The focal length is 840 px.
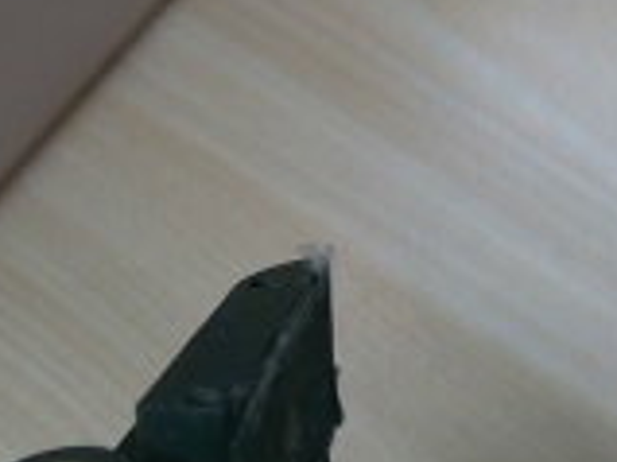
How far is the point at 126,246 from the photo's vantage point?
167 millimetres

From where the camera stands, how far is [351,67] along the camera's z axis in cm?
16.9

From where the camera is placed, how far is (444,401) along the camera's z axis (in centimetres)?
14.0

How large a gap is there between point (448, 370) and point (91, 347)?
0.064 metres

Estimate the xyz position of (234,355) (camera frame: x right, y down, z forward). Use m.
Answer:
(-0.006, 0.011, 0.079)

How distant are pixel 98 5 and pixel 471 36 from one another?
0.071 metres

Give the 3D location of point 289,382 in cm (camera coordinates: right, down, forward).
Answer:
(-0.2, 1.5, 8.4)

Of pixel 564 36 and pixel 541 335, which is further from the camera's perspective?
pixel 564 36

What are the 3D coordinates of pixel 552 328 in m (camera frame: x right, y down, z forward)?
(0.042, 0.017, 0.139)

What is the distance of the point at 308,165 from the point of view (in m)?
0.164

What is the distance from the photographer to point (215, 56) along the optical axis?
0.178m

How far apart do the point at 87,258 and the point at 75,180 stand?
0.66 inches

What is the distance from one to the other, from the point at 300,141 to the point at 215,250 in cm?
2.6

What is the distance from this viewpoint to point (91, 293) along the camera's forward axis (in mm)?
165

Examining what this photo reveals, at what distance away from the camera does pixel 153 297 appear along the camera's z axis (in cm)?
16.1

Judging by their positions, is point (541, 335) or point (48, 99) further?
point (48, 99)

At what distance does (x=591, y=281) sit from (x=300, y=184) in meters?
0.057

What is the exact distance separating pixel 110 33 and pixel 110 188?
3.1 cm

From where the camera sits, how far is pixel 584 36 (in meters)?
0.159

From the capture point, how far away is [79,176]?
0.575 ft
